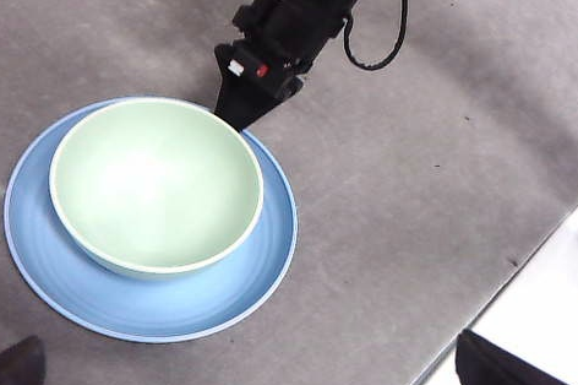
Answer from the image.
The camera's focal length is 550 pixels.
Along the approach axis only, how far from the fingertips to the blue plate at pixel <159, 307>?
roughly 0.221 meters
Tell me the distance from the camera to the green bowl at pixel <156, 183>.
roughly 0.422 meters
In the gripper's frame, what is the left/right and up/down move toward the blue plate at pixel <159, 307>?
0.063 meters left, 0.116 meters down
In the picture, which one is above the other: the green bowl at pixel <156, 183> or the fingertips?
the green bowl at pixel <156, 183>
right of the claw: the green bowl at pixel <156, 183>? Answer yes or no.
no
